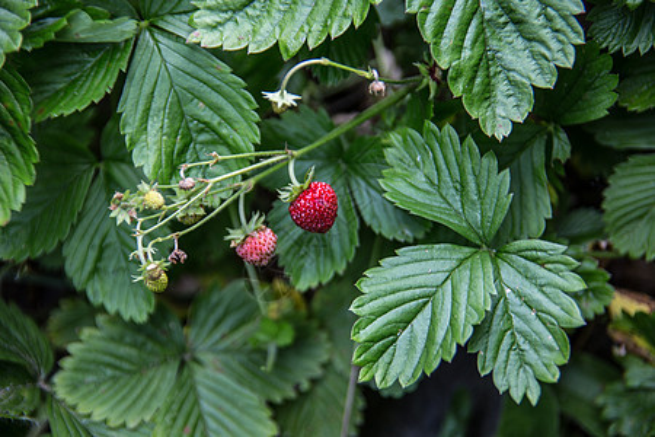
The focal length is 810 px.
Query: The green leaf near (108, 239) and the small red strawberry near (310, 203): which of them is farther from the lens? Reply in plain English.
Result: Between the green leaf near (108, 239) and the small red strawberry near (310, 203), the object deeper in the scene is the green leaf.
Query: Is the strawberry calyx near (245, 230) less than 5.1 inches out from the lens? True or false?
Result: false
Query: Distance of the thin stem near (342, 128) from camera < 4 inches? True or false?
Result: false
Query: Can you tell if the surface at (226, 310) is more than 20 inches away from the camera? True or false?
Result: false
Query: distance from camera to the surface at (153, 131), in inches? Reply in plain English.
Result: Along the camera's viewing axis, the surface at (153, 131) is 8.6 inches out.
Query: Work out how far the surface at (451, 217) is from the camera's viewpoint. Measure in inches. Reply in plain English.
Result: The surface at (451, 217) is at a depth of 8.4 inches.
Query: Please tell me the depth of the surface at (213, 353) as seen from the camera. Measure in inches. Reply in plain English.
Result: The estimated depth of the surface at (213, 353) from the camera is 10.8 inches.
Query: Find the distance between the strawberry calyx near (245, 230) and the thin stem near (342, 128). Measure in inches. Reply in plain English.
Result: Measured point to point, the strawberry calyx near (245, 230) and the thin stem near (342, 128) are 1.8 inches apart.
